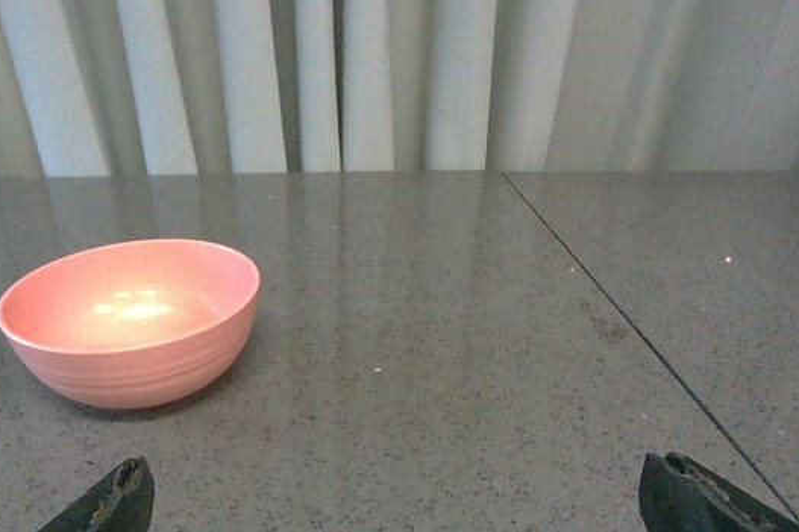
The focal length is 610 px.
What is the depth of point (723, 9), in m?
0.648
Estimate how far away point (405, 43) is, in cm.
66.5
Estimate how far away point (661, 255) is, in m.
0.493
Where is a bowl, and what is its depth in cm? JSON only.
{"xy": [128, 323], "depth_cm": 38.0}
